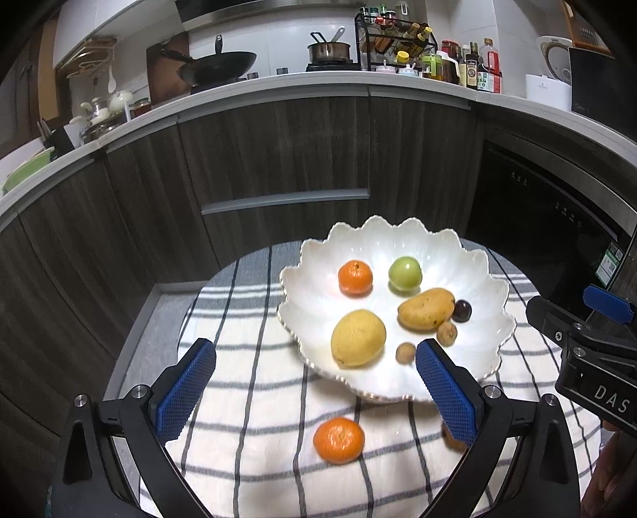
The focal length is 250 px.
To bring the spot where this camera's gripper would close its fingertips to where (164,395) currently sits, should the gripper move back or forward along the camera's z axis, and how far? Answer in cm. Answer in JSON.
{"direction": "back", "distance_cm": 6.7}

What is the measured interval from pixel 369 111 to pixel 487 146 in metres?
0.41

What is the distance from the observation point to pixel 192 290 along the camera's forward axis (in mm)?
1041

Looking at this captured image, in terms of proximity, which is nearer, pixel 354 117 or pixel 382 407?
pixel 382 407

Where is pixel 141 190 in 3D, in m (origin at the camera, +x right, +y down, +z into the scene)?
(-0.644, -0.297, 0.703)

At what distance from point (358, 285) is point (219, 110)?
653 millimetres

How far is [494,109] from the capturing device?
18.78 inches

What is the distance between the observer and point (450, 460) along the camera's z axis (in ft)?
0.52

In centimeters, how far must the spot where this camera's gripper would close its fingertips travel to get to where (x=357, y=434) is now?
12.2

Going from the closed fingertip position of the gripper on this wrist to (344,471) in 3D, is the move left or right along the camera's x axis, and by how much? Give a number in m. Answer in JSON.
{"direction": "right", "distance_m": 0.027}

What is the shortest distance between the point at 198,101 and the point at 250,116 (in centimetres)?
17.2

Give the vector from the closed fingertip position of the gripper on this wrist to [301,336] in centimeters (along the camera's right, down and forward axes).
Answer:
(-1.4, 3.3, 11.2)

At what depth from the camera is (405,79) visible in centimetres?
51.0

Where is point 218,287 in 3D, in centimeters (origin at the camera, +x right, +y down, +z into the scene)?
(-15.9, 2.7, 38.1)

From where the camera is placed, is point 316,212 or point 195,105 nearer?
point 195,105

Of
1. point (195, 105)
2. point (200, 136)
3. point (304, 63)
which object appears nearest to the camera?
point (195, 105)

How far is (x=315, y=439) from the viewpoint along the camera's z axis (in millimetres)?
178

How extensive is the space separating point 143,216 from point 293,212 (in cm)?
60.4

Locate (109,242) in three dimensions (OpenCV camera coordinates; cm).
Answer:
(-79.6, -10.7, 69.1)

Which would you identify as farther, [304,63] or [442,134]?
[304,63]

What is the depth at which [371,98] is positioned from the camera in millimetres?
571

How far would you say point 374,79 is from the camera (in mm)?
520

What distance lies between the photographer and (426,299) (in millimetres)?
273

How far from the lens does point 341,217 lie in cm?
83.2

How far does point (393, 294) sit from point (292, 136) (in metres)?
0.56

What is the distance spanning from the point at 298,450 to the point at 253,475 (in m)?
0.05

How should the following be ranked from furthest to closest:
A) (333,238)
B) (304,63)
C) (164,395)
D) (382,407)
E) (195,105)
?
(304,63)
(195,105)
(333,238)
(382,407)
(164,395)
